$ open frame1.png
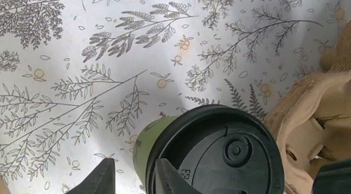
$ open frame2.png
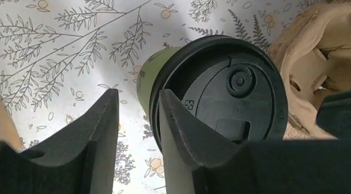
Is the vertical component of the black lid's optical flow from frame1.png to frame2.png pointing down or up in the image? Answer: Up
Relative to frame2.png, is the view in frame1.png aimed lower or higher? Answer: Higher
